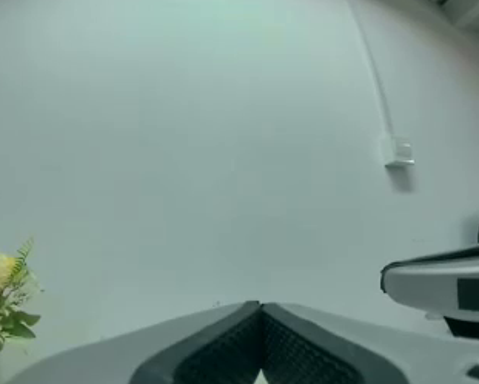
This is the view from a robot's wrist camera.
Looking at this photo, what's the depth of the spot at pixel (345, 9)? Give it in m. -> 0.709
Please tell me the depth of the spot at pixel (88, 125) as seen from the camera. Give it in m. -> 0.476
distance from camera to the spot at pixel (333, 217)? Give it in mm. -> 514
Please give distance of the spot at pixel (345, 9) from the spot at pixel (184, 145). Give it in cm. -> 82.8
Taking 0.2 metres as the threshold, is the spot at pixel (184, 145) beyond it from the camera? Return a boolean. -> true
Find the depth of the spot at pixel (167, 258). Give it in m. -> 0.447
